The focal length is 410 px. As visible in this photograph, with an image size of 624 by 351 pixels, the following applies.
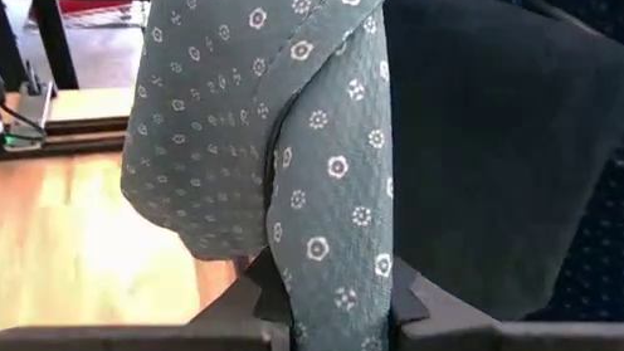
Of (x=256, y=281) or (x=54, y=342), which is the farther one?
(x=256, y=281)

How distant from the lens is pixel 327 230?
7.0cm

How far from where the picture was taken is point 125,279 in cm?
54.3

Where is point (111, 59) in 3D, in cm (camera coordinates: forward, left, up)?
(217.8, 112.2, 64.6)

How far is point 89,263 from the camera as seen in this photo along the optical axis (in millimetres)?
548

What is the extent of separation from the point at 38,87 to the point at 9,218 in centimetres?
26.8

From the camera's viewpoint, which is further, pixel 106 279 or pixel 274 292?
pixel 106 279

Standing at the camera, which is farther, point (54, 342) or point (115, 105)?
point (115, 105)

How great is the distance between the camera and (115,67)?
6.974 ft

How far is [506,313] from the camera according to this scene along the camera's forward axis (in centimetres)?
27.7

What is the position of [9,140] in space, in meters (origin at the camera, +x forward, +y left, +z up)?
(0.642, 0.510, 0.059)

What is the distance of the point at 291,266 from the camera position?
0.071 m

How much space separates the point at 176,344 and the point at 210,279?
22.30 inches

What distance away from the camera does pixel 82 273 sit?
1.759ft

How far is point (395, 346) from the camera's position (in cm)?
6.5

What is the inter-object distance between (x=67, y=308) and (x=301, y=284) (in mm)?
554

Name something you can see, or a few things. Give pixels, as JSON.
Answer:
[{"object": "black garment", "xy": [507, 172]}]

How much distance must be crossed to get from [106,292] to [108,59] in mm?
2025
